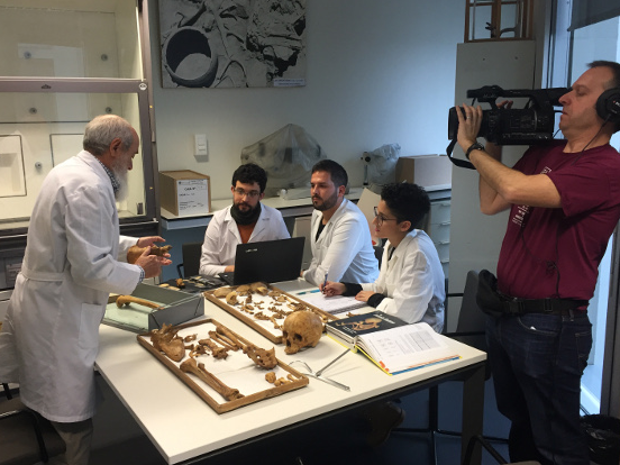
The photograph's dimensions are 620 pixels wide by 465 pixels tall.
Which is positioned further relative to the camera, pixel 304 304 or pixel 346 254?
pixel 346 254

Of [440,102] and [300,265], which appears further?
[440,102]

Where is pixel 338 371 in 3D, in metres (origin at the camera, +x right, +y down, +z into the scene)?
(0.08, 0.41, 1.69)

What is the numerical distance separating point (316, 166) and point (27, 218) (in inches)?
62.3

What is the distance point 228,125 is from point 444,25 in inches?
84.8

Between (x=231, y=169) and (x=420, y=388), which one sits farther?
(x=231, y=169)

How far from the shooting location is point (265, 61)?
13.3 feet

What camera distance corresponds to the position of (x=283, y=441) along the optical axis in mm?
2523

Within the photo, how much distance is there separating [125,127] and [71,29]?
1578 mm

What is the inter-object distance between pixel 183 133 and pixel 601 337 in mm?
2789

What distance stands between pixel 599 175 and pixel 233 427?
116 cm

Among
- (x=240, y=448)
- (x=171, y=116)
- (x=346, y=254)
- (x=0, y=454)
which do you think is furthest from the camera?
(x=171, y=116)

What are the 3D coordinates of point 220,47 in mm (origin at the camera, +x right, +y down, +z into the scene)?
(-609, -1259, 3866)

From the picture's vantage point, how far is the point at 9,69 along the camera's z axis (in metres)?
3.01

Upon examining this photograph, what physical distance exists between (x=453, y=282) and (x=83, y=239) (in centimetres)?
228

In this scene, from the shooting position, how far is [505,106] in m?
1.96

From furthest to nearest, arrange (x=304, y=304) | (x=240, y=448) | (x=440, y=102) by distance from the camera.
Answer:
(x=440, y=102), (x=304, y=304), (x=240, y=448)

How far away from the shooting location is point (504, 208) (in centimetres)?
189

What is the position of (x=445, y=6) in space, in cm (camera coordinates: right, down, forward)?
(114, -191, 482)

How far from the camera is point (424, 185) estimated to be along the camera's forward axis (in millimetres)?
4485

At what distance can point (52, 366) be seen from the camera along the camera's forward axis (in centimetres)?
180

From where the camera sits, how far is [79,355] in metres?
1.80

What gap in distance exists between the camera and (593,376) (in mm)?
2888
